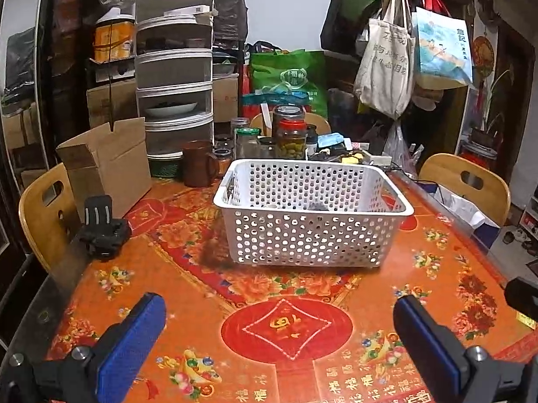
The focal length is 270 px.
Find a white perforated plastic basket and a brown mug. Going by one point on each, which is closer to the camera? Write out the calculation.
White perforated plastic basket: pixel (309, 220), depth ≈ 39.1 cm
Brown mug: pixel (196, 163), depth ≈ 73.4 cm
Depths: 39.1 < 73.4
Answer: white perforated plastic basket
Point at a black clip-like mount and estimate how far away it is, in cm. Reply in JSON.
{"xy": [105, 228], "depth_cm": 45.5}
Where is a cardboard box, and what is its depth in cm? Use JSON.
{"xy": [111, 168], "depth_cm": 52.3}
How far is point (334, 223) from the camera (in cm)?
39.2
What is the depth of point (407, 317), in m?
0.094
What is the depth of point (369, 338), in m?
0.351
